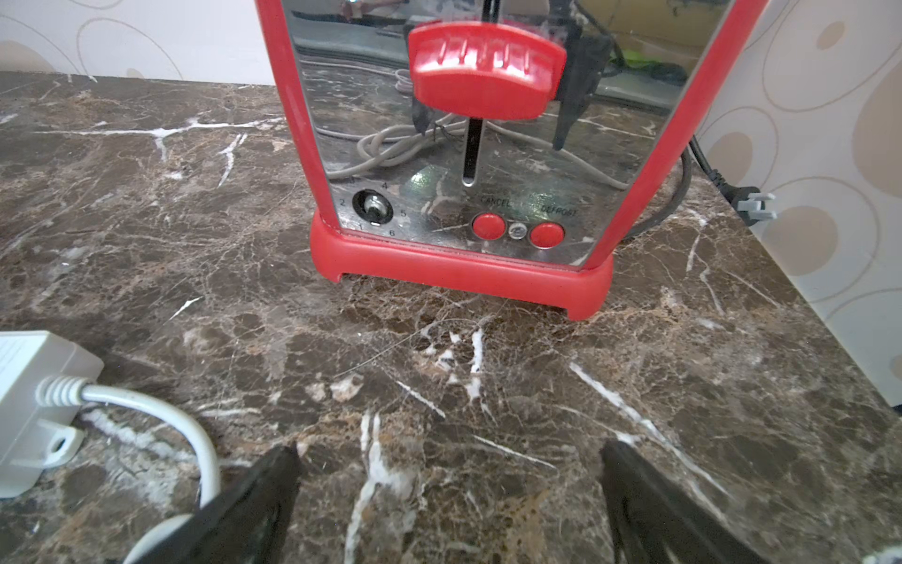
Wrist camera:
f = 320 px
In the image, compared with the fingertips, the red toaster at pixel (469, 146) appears higher.
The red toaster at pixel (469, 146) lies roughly 10 centimetres from the fingertips.
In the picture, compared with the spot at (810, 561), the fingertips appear higher.
